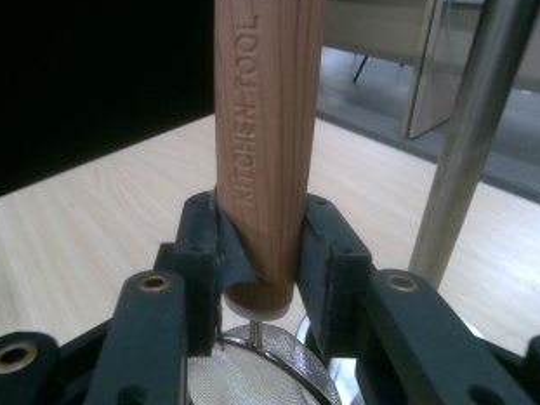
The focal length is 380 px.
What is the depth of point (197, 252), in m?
0.074
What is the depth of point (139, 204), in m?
0.468
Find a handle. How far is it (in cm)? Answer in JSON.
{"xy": [268, 18], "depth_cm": 6.8}
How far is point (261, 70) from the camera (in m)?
0.073
